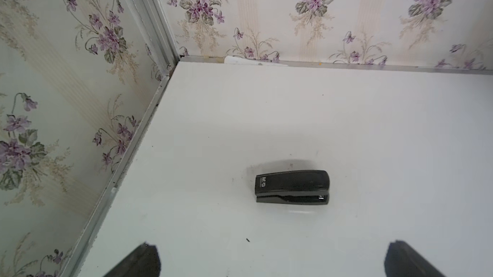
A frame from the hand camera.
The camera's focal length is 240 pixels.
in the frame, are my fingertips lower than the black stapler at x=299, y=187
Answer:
Yes.
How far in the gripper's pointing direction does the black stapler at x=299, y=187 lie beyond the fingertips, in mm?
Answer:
179 millimetres.
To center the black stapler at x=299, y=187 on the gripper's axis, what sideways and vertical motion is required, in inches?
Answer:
Right: 1.4 inches, down: 5.1 inches.
